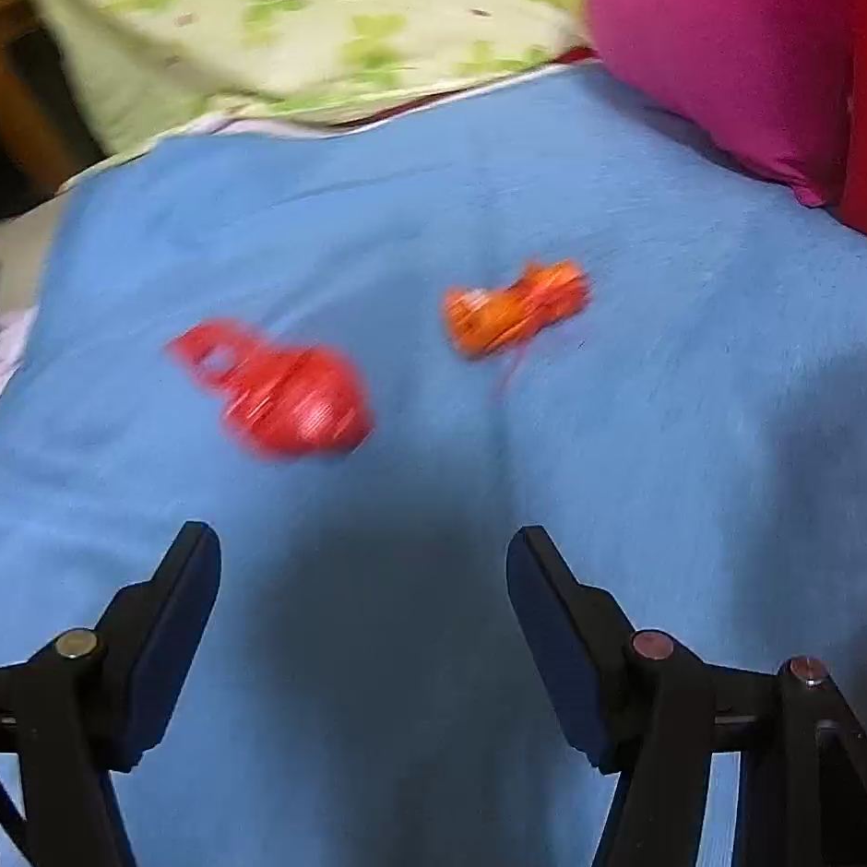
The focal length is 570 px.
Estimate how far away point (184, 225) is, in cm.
56.3
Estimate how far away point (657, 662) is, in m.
0.069
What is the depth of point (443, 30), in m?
0.640
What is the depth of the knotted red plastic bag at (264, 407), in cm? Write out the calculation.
Real span ≈ 5.0 cm
Endpoints: (253, 446), (282, 348)
Span in the image = √((282 − 253)² + (446 − 348)²) = 102 px
Distance from the camera = focal length × real span / span in the image = 570 × 5.0 / 102 = 27.9 cm
